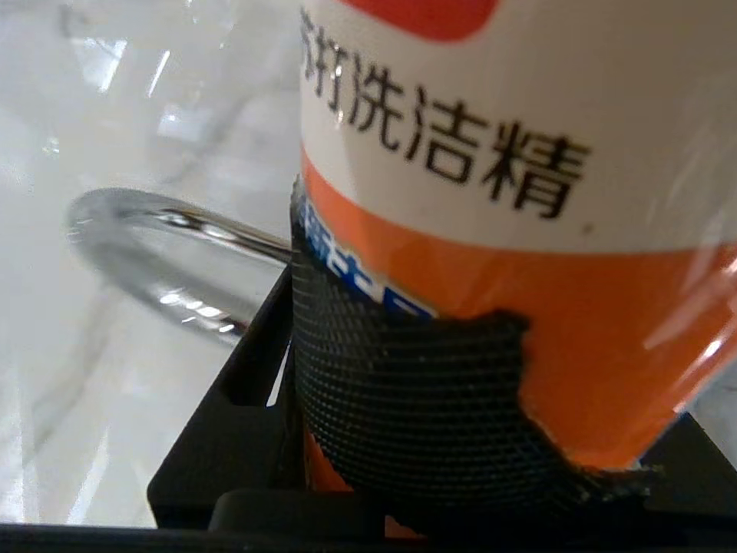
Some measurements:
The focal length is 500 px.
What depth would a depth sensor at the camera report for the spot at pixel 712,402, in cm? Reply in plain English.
I'd say 51.9 centimeters.
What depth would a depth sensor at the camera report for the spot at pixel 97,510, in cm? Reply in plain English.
I'd say 46.5 centimeters.
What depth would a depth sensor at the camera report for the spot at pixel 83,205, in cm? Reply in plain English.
I'd say 42.2 centimeters.
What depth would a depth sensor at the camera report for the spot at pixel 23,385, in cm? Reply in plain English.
I'd say 42.5 centimeters.
